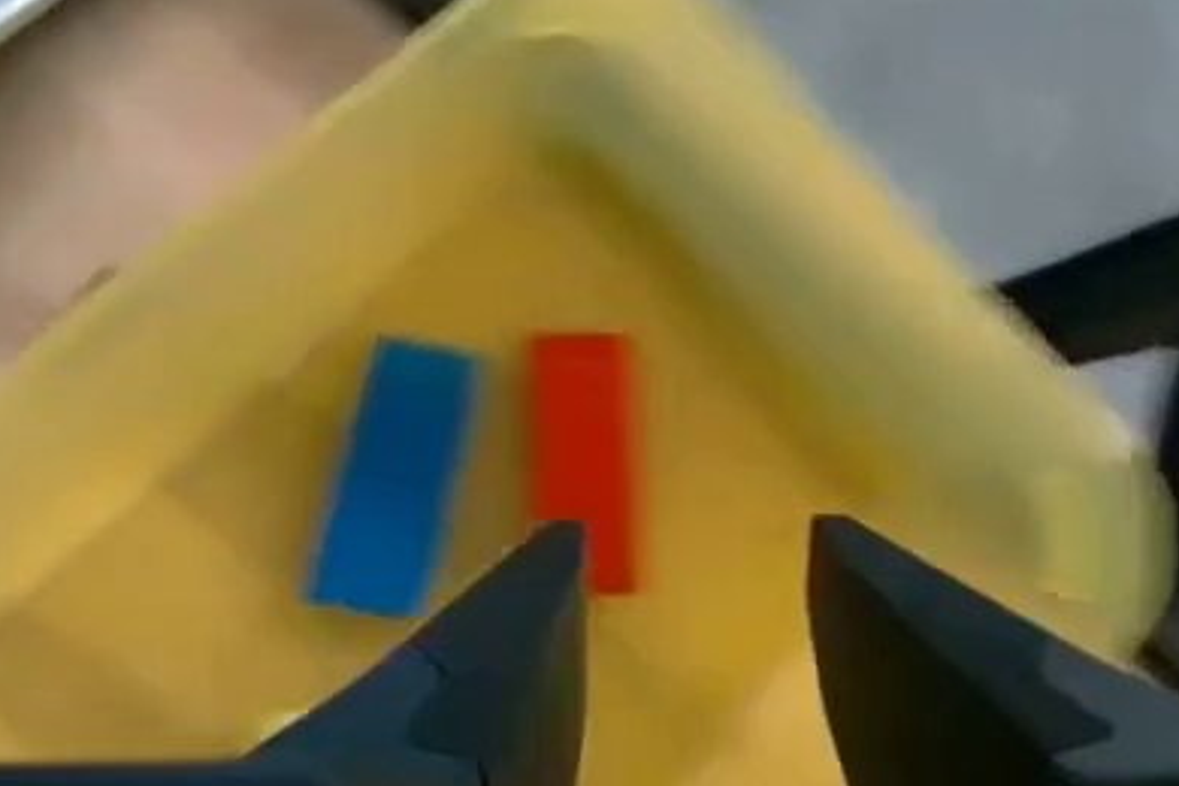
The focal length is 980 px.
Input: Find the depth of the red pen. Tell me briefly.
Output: This photo doesn't show any red pen.
Input: the blue eraser how wide
Tell me briefly.
Output: 0.8 inches wide.
Input: At which pixel can you see the red eraser, and how far away, in inches?
Output: (584, 457), 7.1 inches
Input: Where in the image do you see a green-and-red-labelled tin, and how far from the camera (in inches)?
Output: I can't tell, because I don't see any green-and-red-labelled tin.
